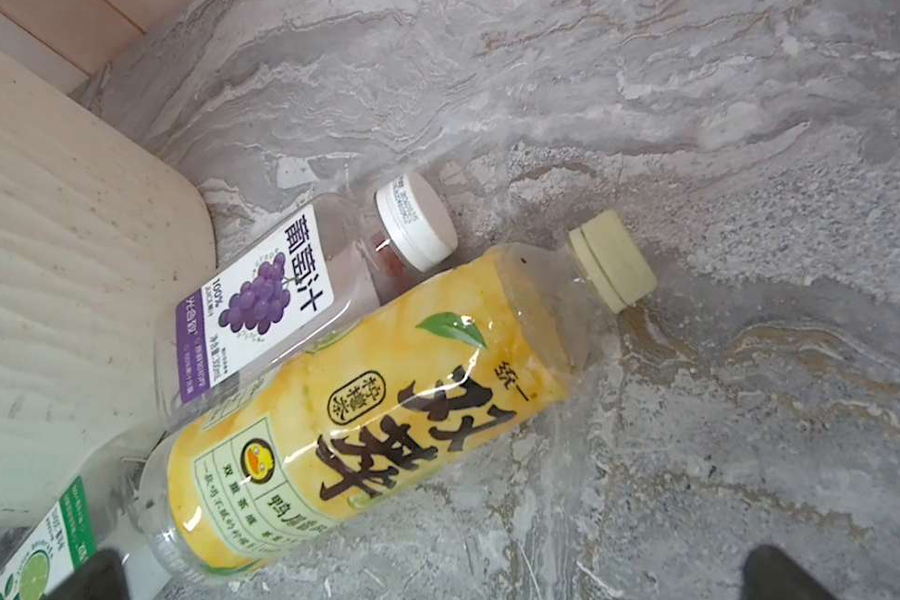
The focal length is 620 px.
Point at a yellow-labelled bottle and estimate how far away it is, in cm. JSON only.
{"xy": [472, 352], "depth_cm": 19.9}
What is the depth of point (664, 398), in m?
0.22
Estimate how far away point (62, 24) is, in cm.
55.6
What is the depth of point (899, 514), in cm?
17.8
